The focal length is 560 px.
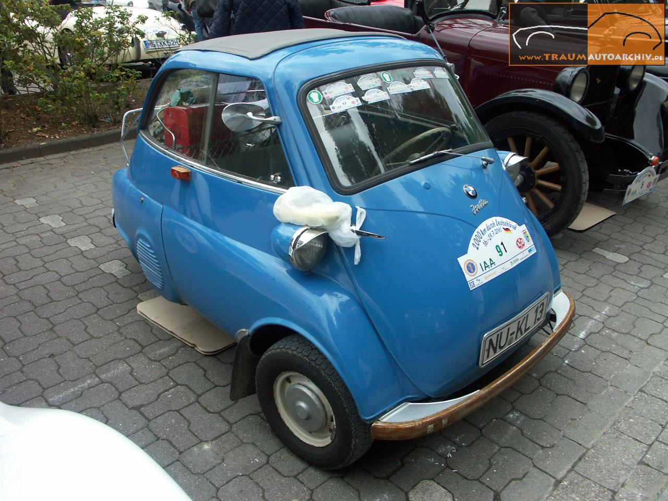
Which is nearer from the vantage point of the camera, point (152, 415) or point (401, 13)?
point (152, 415)

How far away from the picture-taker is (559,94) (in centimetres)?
439

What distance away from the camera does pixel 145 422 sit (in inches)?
111

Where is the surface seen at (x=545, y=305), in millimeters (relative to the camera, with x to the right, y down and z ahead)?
(1028, 268, 2719)

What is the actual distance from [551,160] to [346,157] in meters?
2.54

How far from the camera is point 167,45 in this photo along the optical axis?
863 centimetres

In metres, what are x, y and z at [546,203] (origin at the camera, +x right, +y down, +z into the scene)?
(1.70, -0.38, 4.46)

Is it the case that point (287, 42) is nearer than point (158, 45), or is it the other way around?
point (287, 42)

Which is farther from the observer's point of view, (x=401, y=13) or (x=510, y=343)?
(x=401, y=13)

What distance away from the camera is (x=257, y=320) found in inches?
101

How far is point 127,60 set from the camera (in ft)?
28.5

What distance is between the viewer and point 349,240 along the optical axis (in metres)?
2.26

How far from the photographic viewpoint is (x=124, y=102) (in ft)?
25.6

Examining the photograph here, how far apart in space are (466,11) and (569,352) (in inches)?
159

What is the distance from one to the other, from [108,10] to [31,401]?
5731mm

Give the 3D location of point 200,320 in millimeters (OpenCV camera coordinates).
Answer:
(-834, 436, 3500)

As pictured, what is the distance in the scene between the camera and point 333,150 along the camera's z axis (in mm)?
2477

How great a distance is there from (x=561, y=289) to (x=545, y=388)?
0.54m

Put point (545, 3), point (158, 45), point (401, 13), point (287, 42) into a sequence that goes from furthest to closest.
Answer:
1. point (158, 45)
2. point (401, 13)
3. point (545, 3)
4. point (287, 42)

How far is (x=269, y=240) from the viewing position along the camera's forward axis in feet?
8.40

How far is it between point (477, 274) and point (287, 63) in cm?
128

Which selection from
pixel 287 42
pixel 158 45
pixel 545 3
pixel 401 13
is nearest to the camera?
pixel 287 42

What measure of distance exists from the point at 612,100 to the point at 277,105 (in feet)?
12.1
